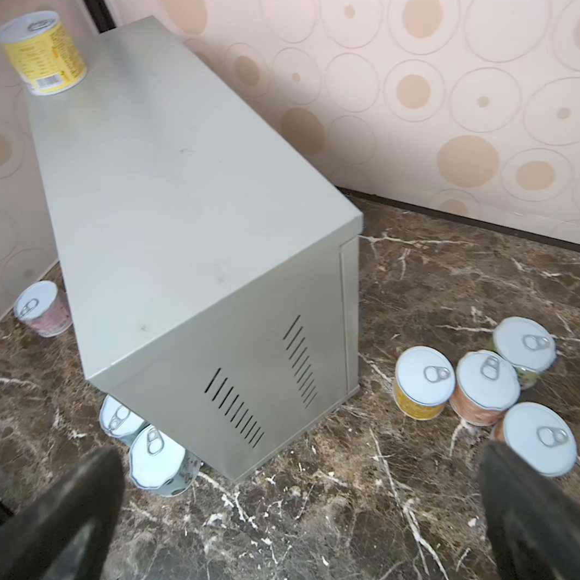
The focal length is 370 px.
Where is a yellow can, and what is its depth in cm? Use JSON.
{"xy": [34, 39], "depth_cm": 41.5}
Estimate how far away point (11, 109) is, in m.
0.69
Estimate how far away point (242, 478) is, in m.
0.48
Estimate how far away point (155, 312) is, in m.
0.24
